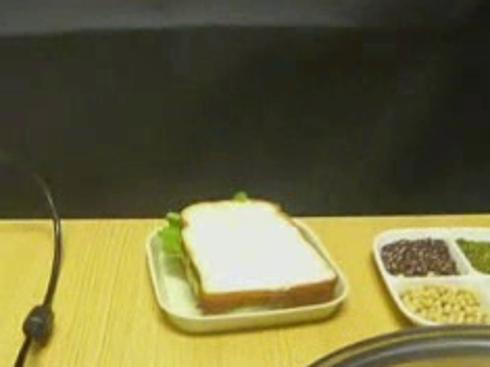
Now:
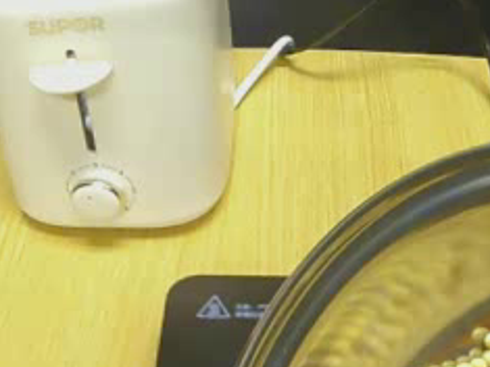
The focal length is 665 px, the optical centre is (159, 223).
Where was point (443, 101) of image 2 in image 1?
[17, 255]
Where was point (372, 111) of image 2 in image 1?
out of view
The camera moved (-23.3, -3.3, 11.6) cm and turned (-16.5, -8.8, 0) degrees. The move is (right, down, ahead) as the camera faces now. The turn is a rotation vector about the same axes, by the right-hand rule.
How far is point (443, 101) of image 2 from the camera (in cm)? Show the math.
Same point in image 1: (17, 255)
Lens distortion: too large to triangulate
Estimated depth ~ 44.2 cm
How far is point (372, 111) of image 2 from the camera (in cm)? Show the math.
Same point in image 1: out of view, so can't triangulate
Estimated depth ~ 43.6 cm
